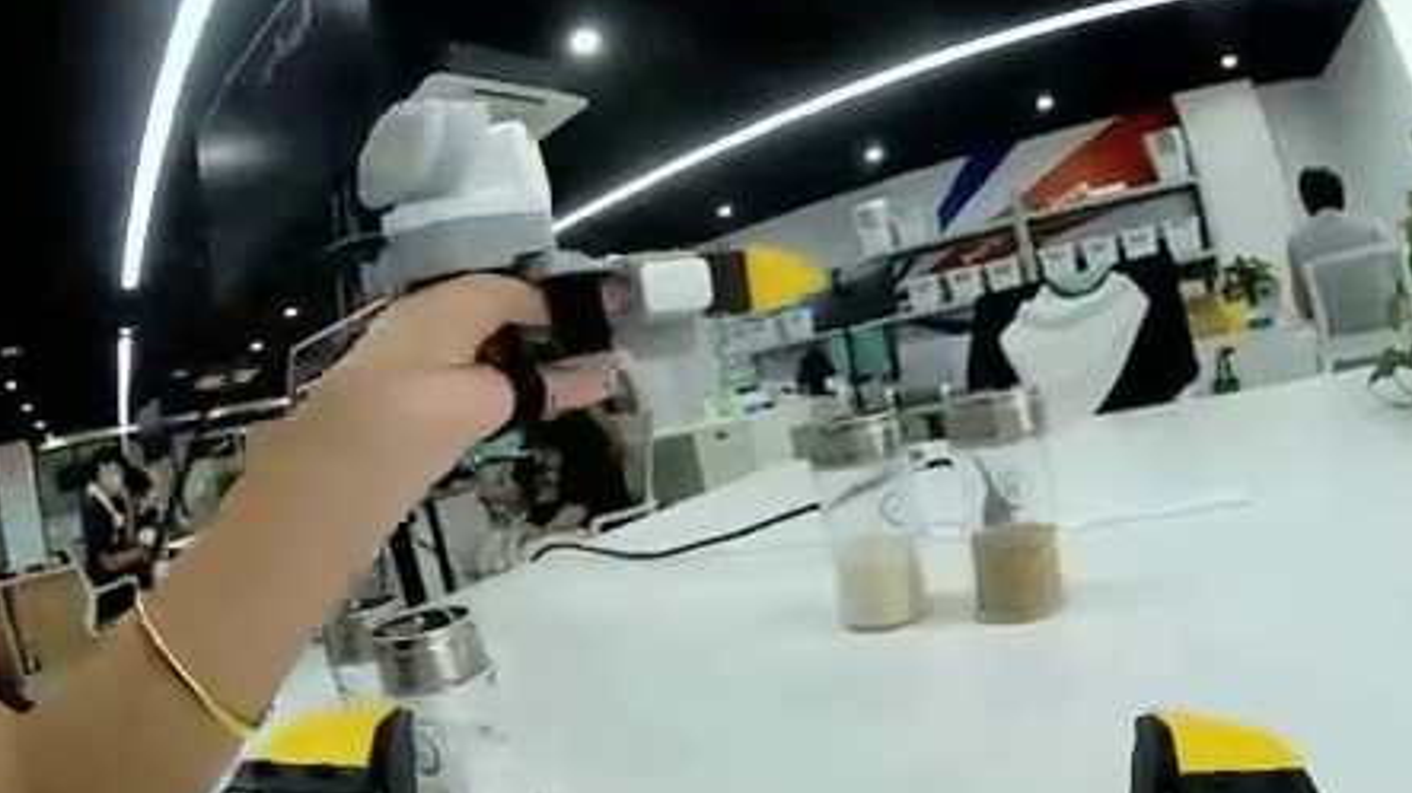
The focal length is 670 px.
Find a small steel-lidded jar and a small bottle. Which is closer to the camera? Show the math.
Small steel-lidded jar: pixel (996, 434), depth ≈ 32.5 cm
Small bottle: pixel (862, 469), depth ≈ 36.0 cm
Comparison: 32.5 < 36.0
Answer: small steel-lidded jar
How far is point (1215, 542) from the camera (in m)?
0.350
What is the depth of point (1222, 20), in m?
3.294
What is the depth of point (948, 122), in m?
4.983
